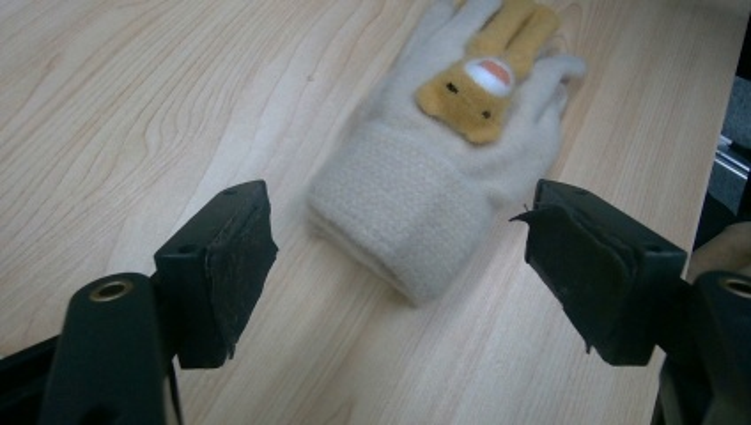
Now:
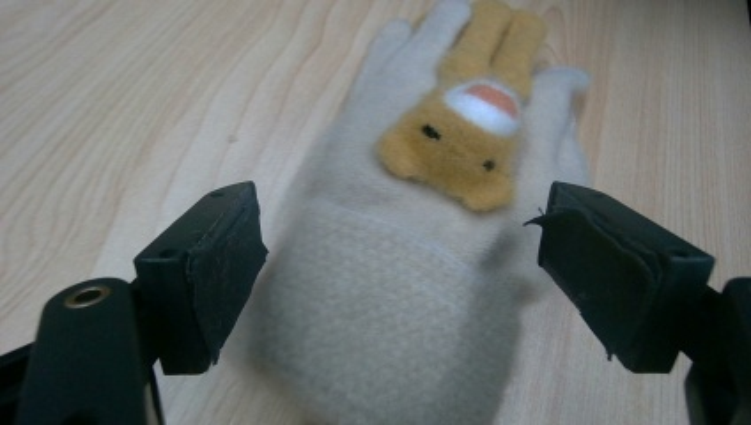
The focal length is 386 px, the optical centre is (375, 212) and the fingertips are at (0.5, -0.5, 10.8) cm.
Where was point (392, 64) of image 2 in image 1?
[434, 37]
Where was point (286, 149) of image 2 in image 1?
[348, 91]
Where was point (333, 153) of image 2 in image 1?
[387, 94]
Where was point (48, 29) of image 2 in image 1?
out of view
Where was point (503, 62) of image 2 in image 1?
[517, 47]
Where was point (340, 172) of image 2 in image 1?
[391, 106]
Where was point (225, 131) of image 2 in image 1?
[306, 72]
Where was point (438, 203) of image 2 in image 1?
[450, 135]
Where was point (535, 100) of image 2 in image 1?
[533, 77]
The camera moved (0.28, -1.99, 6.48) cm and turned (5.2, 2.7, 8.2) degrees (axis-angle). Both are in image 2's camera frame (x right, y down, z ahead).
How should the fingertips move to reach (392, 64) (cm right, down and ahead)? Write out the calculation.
Match in image 1: (434, 37)
Lens distortion: small
With the camera's turn undone = (434, 37) rotated by (-5.2, -2.7, -8.2) degrees = (392, 73)
Parallax in y = 73 − 64 = 9 px, too small to triangulate
Estimated depth ≈ 15.3 cm
Right of the camera = (x − centre x) × depth ÷ focal length = (392 − 375) × 15.3 ÷ 386 = 0.7 cm
Down from the camera = (y − centre y) × depth ÷ focal length = (64 − 212) × 15.3 ÷ 386 = -5.9 cm
From the fingertips = (right, down, depth) − fingertips = (0.7, -5.9, 15.3) − (0.5, -0.5, 10.8) = (0.2, -5.4, 4.5) cm
Between the fingers? no
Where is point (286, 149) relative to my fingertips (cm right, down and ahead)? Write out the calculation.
Match in image 1: (348, 91)
Lens distortion: small
With the camera's turn undone = (348, 91) rotated by (-5.2, -2.7, -8.2) degrees = (316, 134)
Parallax in x = 316 − 286 = 30 px
Pixels from centre = 316 − 375 = -59 px
Depth = (focal length × move right − pixels from centre × move ahead) ÷ parallax = (386 × 0.28 − (-59) × 6.48) ÷ 30 = (108.08 − (-382.32)) ÷ 30 = 490.4 ÷ 30 = 16.3 cm
Right of the camera = (x − centre x) × depth ÷ focal length = (286 − 375) × 16.3 ÷ 386 = -3.8 cm
Down from the camera = (y − centre y) × depth ÷ focal length = (149 − 212) × 16.3 ÷ 386 = -2.7 cm
From the fingertips = (right, down, depth) − fingertips = (-3.8, -2.7, 16.3) − (0.5, -0.5, 10.8) = (-4.3, -2.2, 5.5) cm
Between the fingers? no
